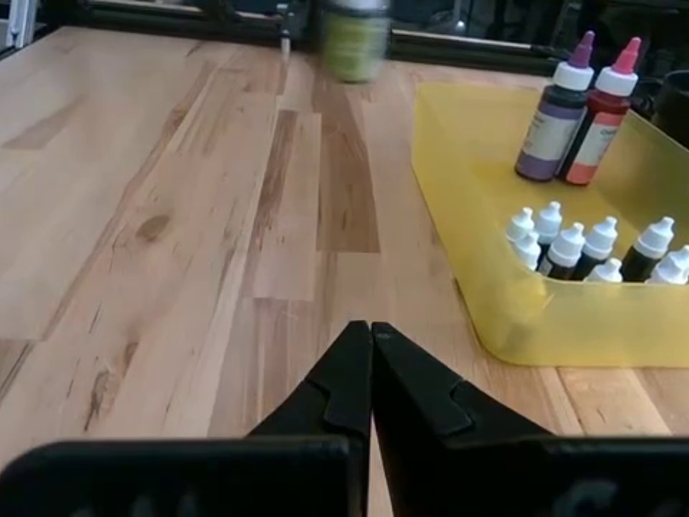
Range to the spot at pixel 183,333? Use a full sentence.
The estimated depth of the spot at pixel 183,333 from the camera is 9.5 inches.

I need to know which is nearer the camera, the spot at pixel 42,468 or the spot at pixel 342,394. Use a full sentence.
From the camera's viewpoint, the closer of the spot at pixel 42,468 and the spot at pixel 342,394 is the spot at pixel 42,468.

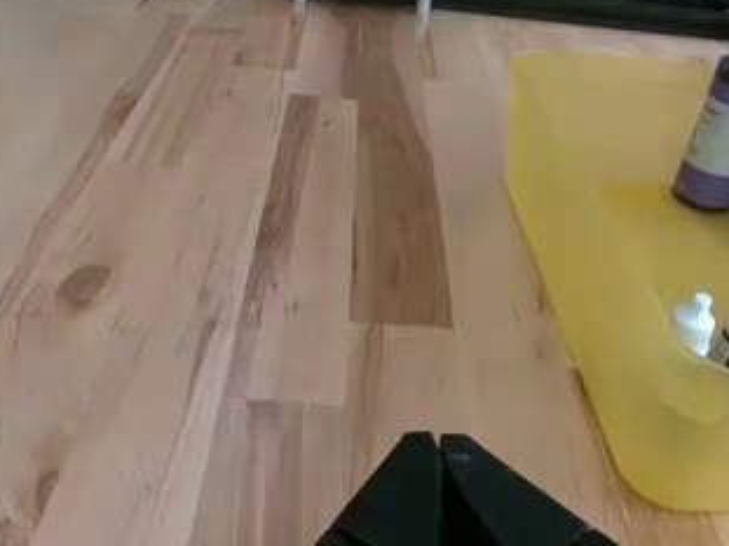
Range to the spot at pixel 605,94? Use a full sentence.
The estimated depth of the spot at pixel 605,94 from the camera is 16.3 inches.

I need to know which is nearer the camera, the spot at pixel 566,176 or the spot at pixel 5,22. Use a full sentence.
From the camera's viewpoint, the closer of the spot at pixel 566,176 and the spot at pixel 5,22 is the spot at pixel 566,176.

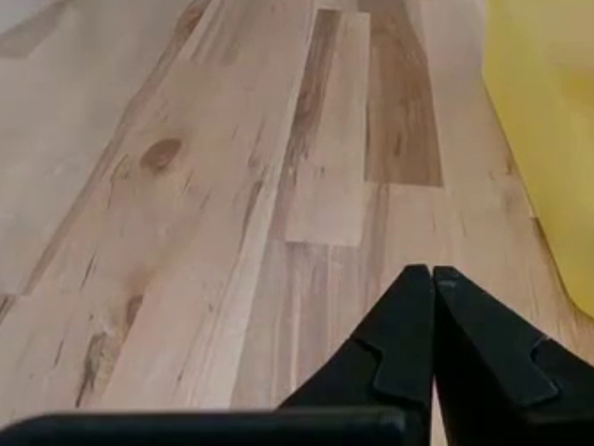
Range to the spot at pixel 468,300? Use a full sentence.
The estimated depth of the spot at pixel 468,300 from the camera is 3.4 inches.

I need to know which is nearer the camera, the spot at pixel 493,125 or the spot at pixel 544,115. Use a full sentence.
From the camera's viewpoint, the closer of the spot at pixel 493,125 and the spot at pixel 544,115 is the spot at pixel 544,115.

